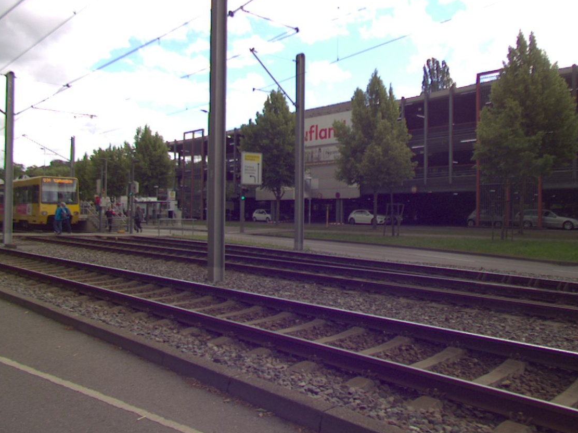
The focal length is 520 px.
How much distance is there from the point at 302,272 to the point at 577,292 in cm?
604

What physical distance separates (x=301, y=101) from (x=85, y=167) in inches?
2515

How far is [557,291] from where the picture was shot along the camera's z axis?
27.3ft

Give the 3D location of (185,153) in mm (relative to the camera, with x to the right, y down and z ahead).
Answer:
(-14177, -8476, 71452)

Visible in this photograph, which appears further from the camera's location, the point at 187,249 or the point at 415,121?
the point at 415,121

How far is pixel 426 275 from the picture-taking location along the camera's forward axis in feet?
34.0

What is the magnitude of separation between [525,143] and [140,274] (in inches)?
778

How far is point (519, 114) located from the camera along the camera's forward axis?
24447mm

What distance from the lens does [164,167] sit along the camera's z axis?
2392 inches

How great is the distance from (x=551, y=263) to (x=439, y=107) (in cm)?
2991

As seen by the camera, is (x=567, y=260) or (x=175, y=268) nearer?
(x=175, y=268)

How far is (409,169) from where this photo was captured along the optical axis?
2949 cm

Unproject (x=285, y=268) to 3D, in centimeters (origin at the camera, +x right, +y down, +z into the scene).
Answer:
(-9, 128, 1320)

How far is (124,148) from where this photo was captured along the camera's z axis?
69637 millimetres

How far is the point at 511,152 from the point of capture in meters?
24.1

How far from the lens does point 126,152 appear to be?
60957mm

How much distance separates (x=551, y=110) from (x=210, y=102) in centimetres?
2311

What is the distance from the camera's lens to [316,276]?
420 inches

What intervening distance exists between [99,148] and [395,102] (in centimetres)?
4609

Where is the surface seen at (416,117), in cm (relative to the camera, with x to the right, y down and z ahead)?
(1269, -959, 5060)

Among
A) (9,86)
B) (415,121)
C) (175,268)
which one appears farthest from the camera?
(415,121)

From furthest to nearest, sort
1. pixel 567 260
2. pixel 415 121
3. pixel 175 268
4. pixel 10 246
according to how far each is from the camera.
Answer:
pixel 415 121
pixel 10 246
pixel 567 260
pixel 175 268

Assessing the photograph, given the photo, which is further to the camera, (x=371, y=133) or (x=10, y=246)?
(x=371, y=133)
